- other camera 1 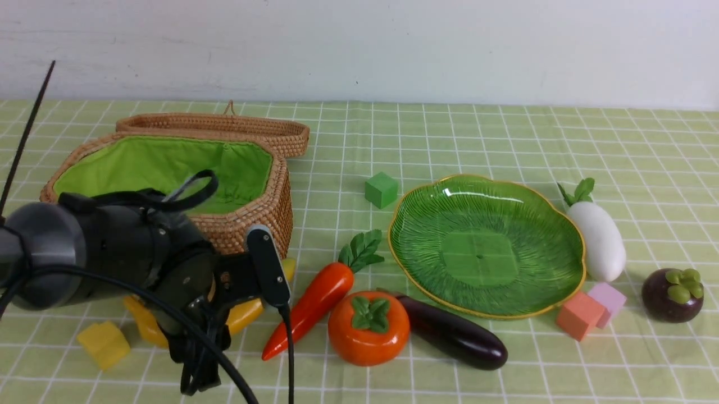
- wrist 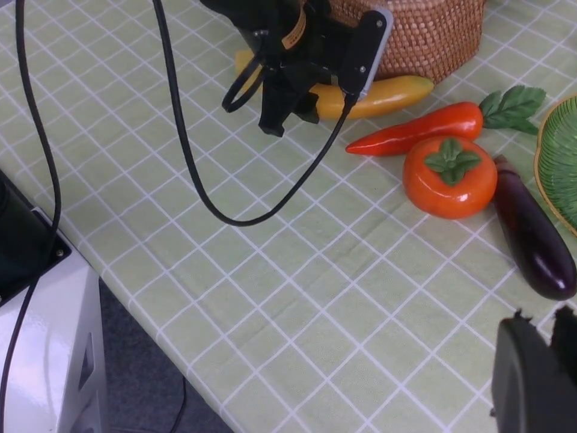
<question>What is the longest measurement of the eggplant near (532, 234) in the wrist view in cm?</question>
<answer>13.7 cm.</answer>
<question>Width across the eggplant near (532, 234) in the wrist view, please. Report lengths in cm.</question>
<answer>4.1 cm.</answer>
